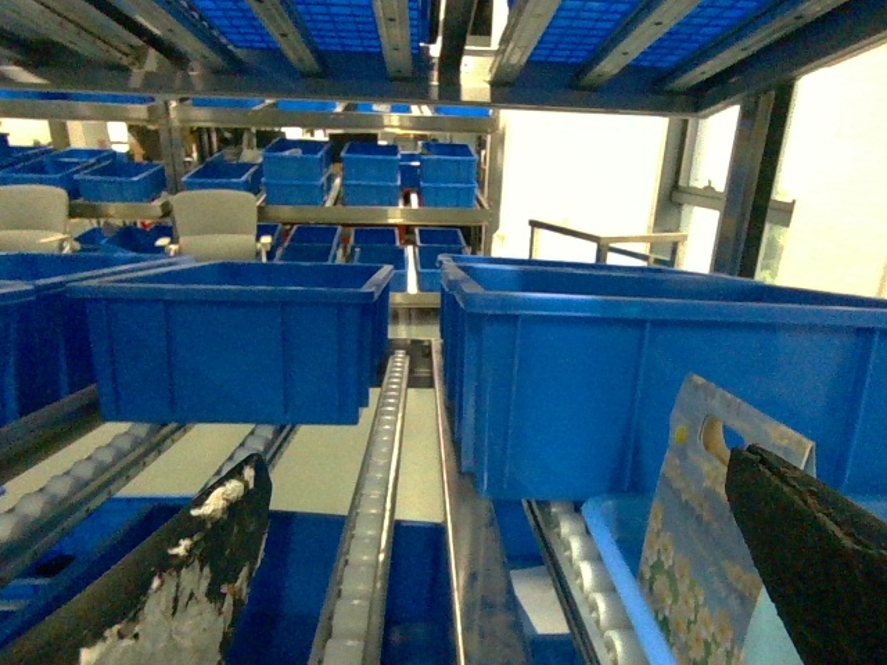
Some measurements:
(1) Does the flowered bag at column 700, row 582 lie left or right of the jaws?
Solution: right
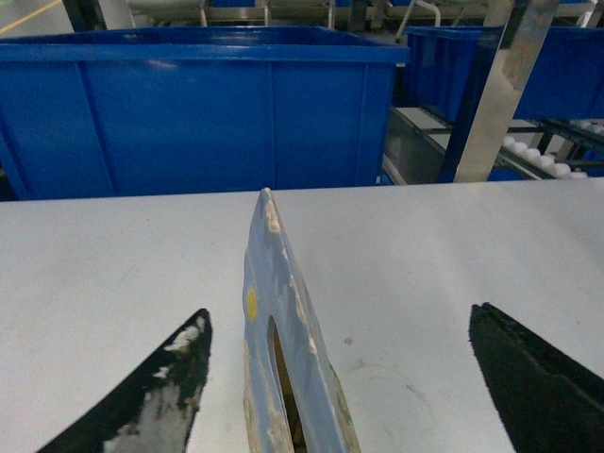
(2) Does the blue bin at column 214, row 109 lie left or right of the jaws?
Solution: left
